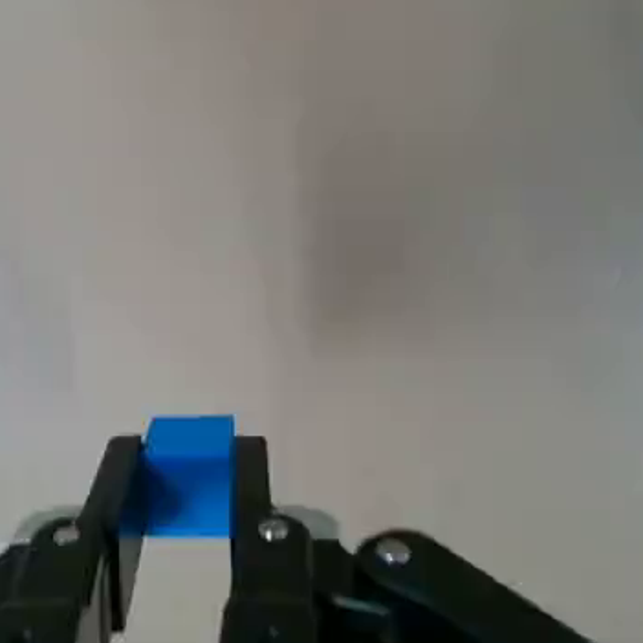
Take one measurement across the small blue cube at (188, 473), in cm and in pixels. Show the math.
Actual size ≈ 2.4 cm
Endpoints: (188, 416), (188, 537)
Size in pixels = 537 - 416 = 121 px
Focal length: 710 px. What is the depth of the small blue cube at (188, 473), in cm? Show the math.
Distance = focal length × actual size / size in pixels = 710 × 2.4 / 121 = 14.1 cm
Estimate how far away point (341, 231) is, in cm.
24.8
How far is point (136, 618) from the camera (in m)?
0.246
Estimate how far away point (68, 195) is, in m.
0.252
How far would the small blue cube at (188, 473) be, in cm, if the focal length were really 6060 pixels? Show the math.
Distance = focal length × actual size / size in pixels = 6060 × 2.4 / 121 = 120.2 cm
